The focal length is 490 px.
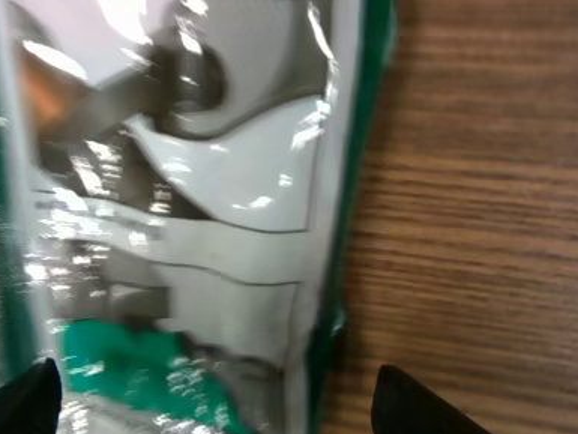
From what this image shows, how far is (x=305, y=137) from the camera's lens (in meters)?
0.08

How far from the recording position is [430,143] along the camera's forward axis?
0.08 metres

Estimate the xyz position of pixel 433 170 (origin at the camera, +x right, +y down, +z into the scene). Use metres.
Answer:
(0.024, -0.008, 0.086)

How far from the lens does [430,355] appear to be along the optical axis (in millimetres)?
100

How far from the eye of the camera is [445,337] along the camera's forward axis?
0.323 feet

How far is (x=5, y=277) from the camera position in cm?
10.3

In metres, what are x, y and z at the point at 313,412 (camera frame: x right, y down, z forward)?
(0.005, 0.042, 0.107)

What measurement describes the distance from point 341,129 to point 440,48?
0.02m

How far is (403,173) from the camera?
0.284ft

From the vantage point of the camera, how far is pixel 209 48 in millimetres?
79

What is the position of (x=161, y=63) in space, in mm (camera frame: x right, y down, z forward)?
(-22, -26, 80)

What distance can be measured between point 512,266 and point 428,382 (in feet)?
0.10

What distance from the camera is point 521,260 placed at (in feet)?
0.30

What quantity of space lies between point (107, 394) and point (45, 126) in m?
0.06

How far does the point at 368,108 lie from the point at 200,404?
0.229ft

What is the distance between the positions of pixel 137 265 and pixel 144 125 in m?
0.03

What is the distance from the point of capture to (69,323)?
10.2cm

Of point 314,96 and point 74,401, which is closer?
point 314,96

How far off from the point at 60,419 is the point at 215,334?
0.05m
